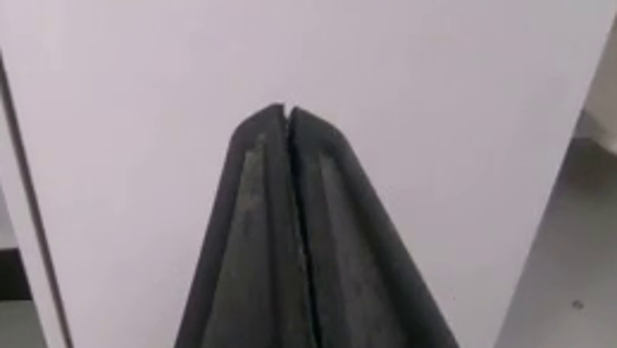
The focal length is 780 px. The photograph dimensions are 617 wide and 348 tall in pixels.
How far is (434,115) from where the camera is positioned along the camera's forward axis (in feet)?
0.872

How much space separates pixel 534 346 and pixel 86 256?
28.9 cm

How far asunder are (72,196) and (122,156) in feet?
0.079

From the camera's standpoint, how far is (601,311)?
1.587 feet

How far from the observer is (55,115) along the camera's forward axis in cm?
23.6

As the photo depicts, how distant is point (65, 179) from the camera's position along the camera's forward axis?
0.253 m

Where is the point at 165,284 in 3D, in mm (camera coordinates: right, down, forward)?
(-56, 43, 297)

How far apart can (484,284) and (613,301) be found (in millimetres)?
190

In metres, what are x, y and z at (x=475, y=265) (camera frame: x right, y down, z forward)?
(0.066, 0.037, 0.325)

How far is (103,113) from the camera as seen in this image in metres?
0.239

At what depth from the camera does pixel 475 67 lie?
25.6 cm

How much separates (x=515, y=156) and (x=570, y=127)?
0.067 feet

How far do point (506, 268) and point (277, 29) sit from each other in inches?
6.10

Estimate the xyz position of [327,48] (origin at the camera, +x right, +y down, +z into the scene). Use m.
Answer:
(0.005, -0.038, 0.240)

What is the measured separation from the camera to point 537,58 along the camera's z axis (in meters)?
0.258

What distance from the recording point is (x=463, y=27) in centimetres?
24.4

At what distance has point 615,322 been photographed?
1.567 ft
